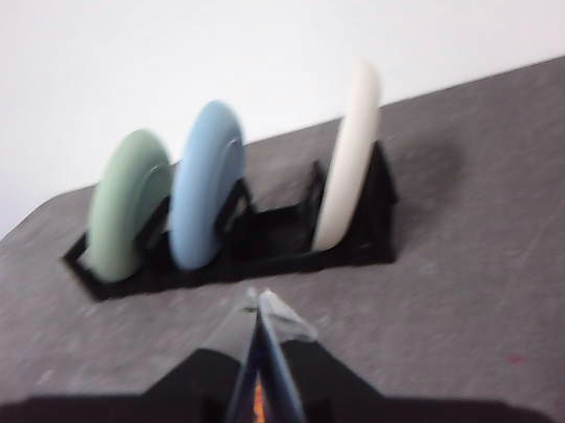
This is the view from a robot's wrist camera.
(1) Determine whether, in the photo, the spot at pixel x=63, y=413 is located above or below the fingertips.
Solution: Below.
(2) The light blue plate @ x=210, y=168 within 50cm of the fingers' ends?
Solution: Yep.
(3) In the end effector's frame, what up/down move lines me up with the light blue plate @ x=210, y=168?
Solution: 5.4cm down.
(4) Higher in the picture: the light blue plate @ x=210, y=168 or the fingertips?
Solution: The light blue plate @ x=210, y=168.
